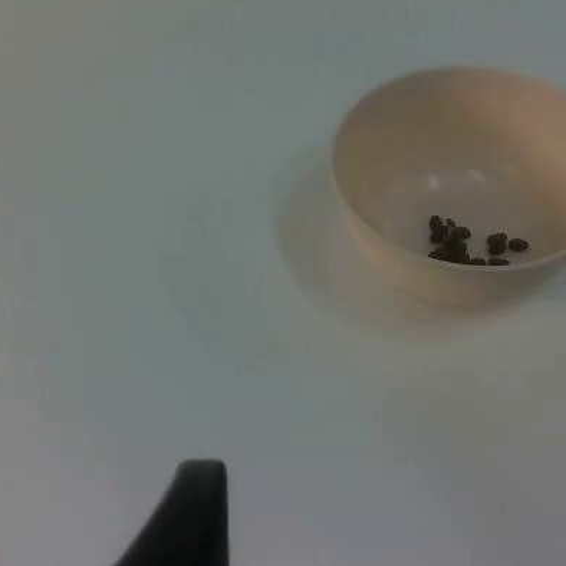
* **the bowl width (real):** 14 cm
